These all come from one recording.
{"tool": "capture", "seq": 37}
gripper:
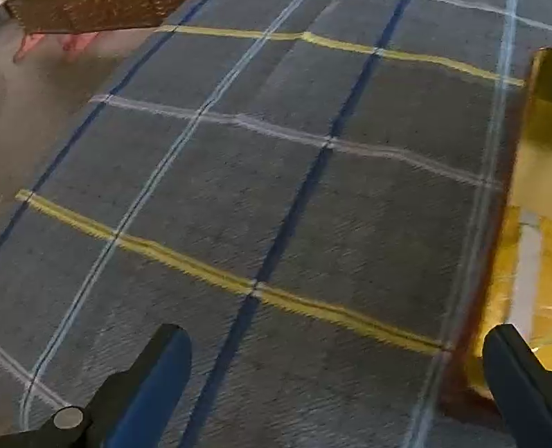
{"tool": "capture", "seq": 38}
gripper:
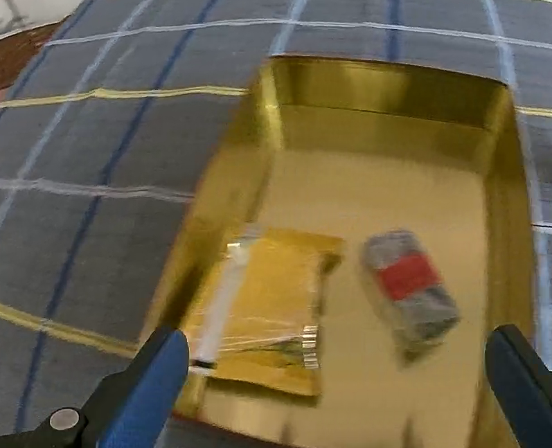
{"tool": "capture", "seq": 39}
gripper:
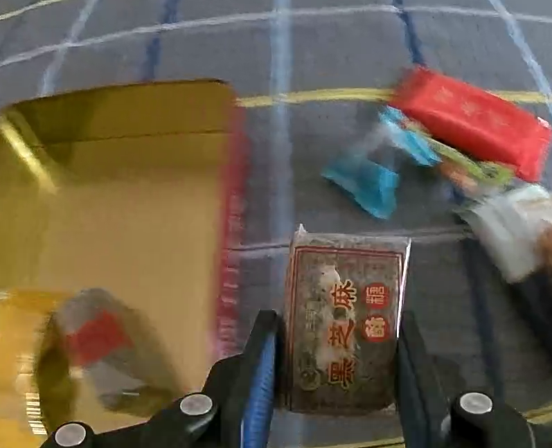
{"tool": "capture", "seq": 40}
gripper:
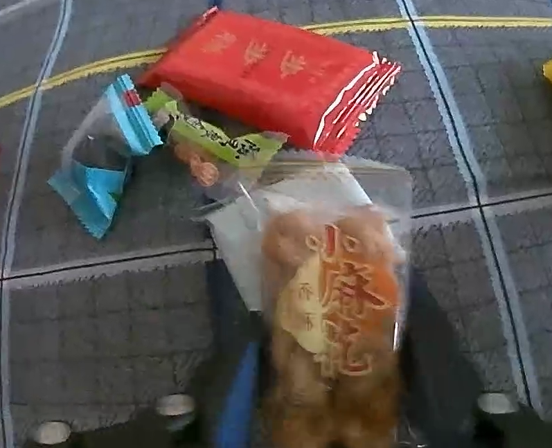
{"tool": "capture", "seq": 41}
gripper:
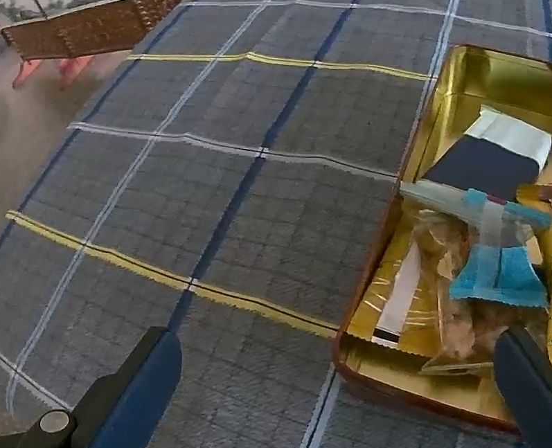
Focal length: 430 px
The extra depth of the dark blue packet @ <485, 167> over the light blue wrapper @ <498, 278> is 5 centimetres.
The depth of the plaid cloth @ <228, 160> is 31 centimetres.
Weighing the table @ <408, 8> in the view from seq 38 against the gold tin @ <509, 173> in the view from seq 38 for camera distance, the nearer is the gold tin.
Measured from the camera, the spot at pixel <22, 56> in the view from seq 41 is 181 centimetres away.
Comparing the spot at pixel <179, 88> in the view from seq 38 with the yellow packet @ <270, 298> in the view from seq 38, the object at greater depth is the spot at pixel <179, 88> in the view from seq 38.
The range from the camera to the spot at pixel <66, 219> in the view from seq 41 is 32 centimetres.
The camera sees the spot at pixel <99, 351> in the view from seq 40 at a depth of 15 centimetres.
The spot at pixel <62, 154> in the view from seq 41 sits 37 centimetres from the camera.
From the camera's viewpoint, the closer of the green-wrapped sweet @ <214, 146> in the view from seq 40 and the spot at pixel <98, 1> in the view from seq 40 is the green-wrapped sweet @ <214, 146> in the view from seq 40.
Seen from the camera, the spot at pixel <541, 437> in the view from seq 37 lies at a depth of 7 centimetres.
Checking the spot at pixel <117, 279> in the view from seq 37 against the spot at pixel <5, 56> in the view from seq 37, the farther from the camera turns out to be the spot at pixel <5, 56> in the view from seq 37.
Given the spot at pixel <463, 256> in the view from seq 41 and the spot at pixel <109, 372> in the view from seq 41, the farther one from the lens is the spot at pixel <109, 372> in the view from seq 41.
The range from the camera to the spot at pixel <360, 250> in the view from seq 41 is 25 centimetres.
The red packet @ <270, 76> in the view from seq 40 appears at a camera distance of 17 centimetres.
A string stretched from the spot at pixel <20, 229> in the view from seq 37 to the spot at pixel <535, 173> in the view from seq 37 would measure 37 centimetres.
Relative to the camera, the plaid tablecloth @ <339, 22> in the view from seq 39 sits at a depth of 32 centimetres.
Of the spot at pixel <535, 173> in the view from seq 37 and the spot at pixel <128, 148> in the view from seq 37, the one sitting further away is the spot at pixel <128, 148> in the view from seq 37.
